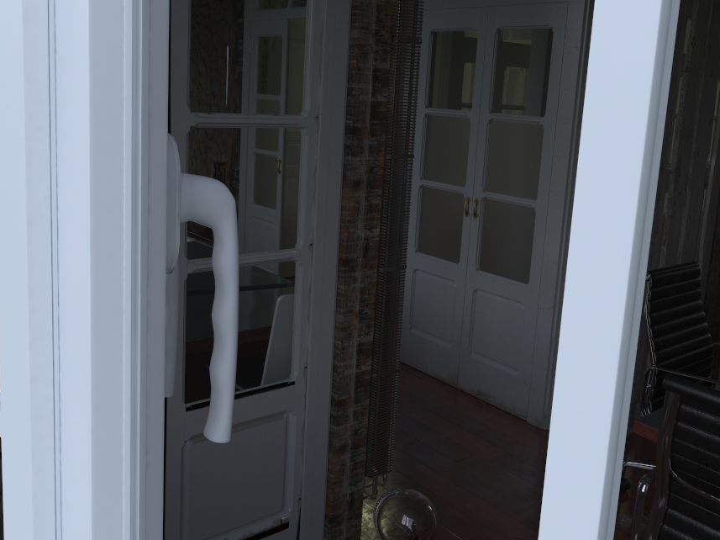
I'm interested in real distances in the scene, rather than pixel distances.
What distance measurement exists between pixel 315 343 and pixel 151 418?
213 cm

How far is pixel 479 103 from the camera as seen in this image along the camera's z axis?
13.3 feet

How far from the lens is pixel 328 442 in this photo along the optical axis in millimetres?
2707

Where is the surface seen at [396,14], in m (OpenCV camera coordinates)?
(0.12, -0.85, 2.42)

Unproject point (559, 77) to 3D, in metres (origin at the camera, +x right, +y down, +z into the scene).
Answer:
(0.99, -0.95, 3.63)

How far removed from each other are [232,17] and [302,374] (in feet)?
3.88

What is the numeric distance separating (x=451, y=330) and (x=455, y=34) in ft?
5.65

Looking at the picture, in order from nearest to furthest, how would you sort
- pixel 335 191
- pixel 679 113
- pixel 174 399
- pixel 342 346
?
1. pixel 174 399
2. pixel 335 191
3. pixel 342 346
4. pixel 679 113

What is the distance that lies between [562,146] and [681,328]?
1.03 meters

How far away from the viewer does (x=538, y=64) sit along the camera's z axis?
3.74 metres

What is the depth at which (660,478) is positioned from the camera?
2078 mm

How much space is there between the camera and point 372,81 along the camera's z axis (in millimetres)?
2434

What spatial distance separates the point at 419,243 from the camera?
4572 mm

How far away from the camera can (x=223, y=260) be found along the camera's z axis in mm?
480

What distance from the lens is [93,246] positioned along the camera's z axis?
1.25 feet

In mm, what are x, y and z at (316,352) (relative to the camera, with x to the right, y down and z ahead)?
(-148, 279, 2556)

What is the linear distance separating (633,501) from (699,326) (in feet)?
2.70

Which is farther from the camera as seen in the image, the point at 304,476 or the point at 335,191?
the point at 304,476

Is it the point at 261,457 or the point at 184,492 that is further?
the point at 261,457

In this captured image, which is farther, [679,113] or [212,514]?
[679,113]

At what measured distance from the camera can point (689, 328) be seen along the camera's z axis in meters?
3.30

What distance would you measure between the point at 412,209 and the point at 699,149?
5.39 feet

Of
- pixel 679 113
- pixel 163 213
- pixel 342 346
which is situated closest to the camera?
pixel 163 213
